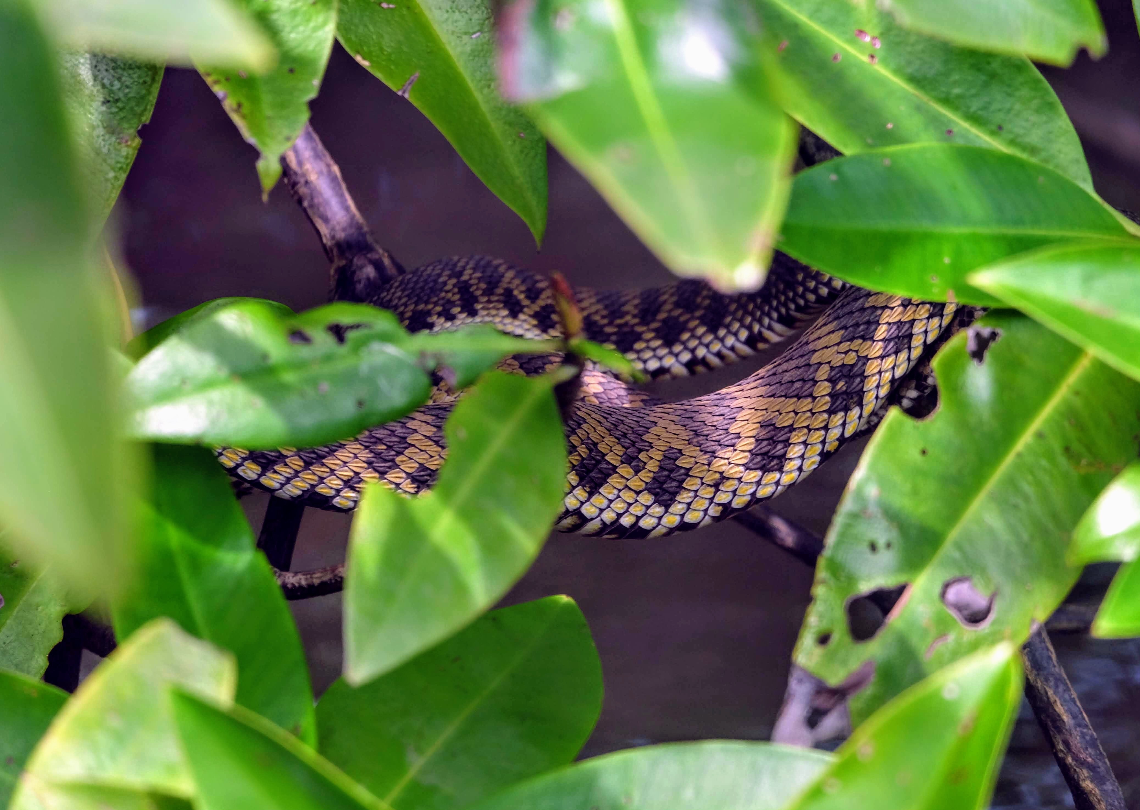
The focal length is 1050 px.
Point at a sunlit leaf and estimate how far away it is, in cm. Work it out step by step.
Pixel: (934, 216)
Edges: (783, 226), (1108, 209)
Apparent span = √((1108 − 783)² + (226 − 209)²) = 325 px
Real span ≈ 9.0 cm
Depth = focal length × real span / apparent span = 1050 × 9.0 / 325 = 29.1 cm
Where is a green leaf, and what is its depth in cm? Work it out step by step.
Pixel: (294, 374)
Edges: (130, 391), (547, 347)
Apparent span = √((547 − 130)² + (391 − 347)²) = 419 px
Real span ≈ 10.4 cm
Depth = focal length × real span / apparent span = 1050 × 10.4 / 419 = 26.1 cm
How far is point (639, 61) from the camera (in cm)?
21.4
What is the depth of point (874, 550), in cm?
27.3
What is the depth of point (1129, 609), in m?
0.244
